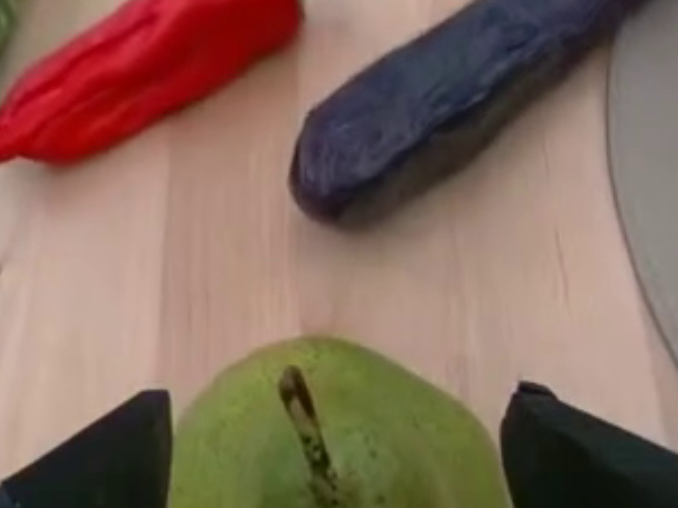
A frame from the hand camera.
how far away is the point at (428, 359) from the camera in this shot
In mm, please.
approx. 205mm
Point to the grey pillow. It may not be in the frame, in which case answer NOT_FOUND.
NOT_FOUND
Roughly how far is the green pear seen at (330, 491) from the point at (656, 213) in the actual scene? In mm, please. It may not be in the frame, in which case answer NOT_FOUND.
approx. 144mm
